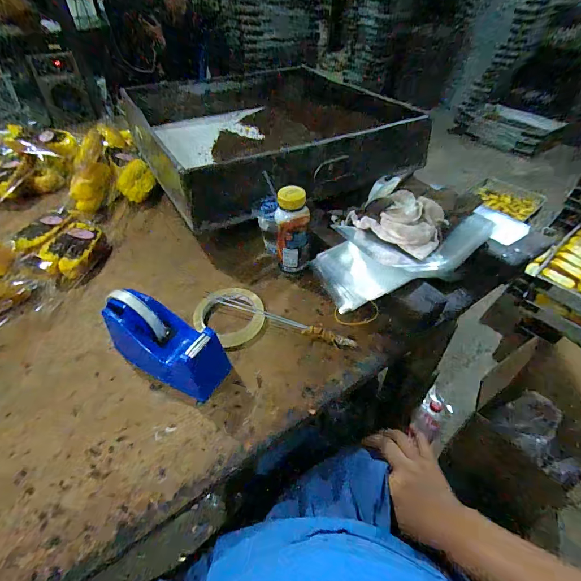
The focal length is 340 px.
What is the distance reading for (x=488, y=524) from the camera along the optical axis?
0.39 m

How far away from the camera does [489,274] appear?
1.744ft

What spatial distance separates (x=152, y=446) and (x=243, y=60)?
1.01 metres

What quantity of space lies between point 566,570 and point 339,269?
0.41m

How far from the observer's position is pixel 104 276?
579mm

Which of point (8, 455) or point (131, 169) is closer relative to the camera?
point (8, 455)

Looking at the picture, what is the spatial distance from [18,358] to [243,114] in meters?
0.86

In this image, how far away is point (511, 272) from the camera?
1.696ft

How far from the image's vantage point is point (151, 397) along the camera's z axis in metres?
0.41

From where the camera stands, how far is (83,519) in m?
0.33

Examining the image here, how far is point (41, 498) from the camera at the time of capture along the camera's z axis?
1.131 ft

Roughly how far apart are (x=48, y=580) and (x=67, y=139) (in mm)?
861

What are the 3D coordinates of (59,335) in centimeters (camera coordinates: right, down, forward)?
(-34.1, 6.6, 49.7)

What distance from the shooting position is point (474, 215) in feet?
1.81

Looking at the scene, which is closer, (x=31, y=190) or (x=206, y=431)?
(x=206, y=431)

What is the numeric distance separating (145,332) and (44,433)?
0.16m

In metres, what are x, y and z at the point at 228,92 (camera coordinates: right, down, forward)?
(-0.183, -0.580, 0.986)

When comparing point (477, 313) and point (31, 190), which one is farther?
point (31, 190)

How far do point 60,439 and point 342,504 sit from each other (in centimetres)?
33.2

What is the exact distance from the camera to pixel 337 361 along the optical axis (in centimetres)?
44.0

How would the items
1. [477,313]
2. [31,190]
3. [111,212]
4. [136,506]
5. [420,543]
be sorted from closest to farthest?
[136,506] < [420,543] < [477,313] < [111,212] < [31,190]

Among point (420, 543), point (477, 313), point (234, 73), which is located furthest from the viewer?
point (234, 73)

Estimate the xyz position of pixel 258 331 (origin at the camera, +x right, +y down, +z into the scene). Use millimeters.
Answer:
(-46, 58, 479)
